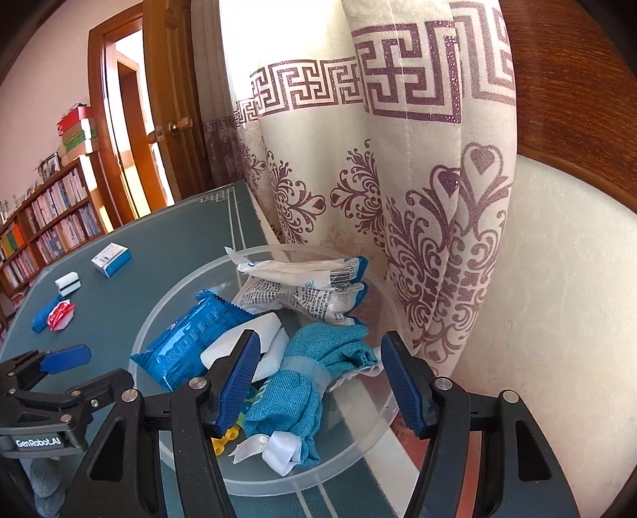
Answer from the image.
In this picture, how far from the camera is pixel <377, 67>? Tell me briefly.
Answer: About 4 in from the camera.
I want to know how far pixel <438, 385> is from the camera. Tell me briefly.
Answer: Depth: 3 in.
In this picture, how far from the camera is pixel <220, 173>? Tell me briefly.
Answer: Roughly 39 in.
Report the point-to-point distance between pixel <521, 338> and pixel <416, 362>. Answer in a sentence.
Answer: I'd say 4 in.
